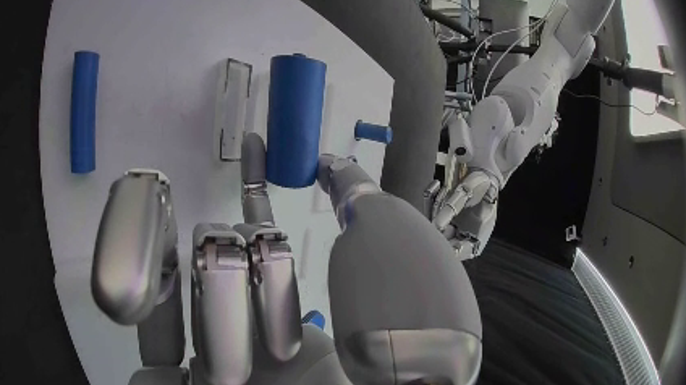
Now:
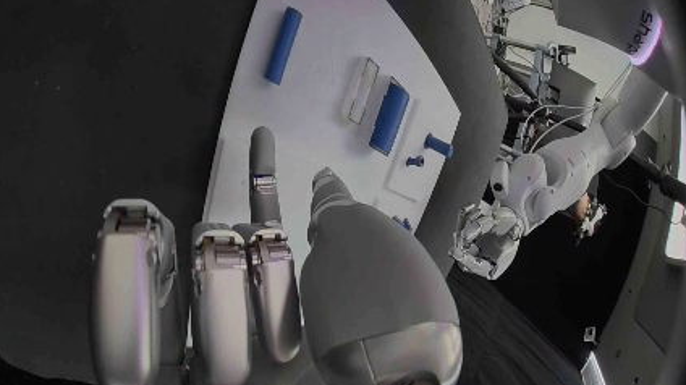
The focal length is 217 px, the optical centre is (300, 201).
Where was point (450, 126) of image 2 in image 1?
[384, 102]
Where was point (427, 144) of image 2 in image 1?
[359, 135]
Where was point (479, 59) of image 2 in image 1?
[404, 10]
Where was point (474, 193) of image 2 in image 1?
[428, 158]
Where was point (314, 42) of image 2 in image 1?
[138, 77]
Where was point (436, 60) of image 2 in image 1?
[346, 26]
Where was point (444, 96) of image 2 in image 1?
[367, 67]
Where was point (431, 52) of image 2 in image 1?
[337, 18]
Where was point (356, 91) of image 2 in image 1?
[223, 115]
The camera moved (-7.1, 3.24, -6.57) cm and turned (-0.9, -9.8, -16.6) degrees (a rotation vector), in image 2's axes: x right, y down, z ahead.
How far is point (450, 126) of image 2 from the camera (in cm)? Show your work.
Match in image 1: (384, 102)
Lens distortion: too large to triangulate
Estimated depth ≈ 33.5 cm
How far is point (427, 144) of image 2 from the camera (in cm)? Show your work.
Match in image 1: (359, 135)
Lens distortion: too large to triangulate
Estimated depth ≈ 29.7 cm
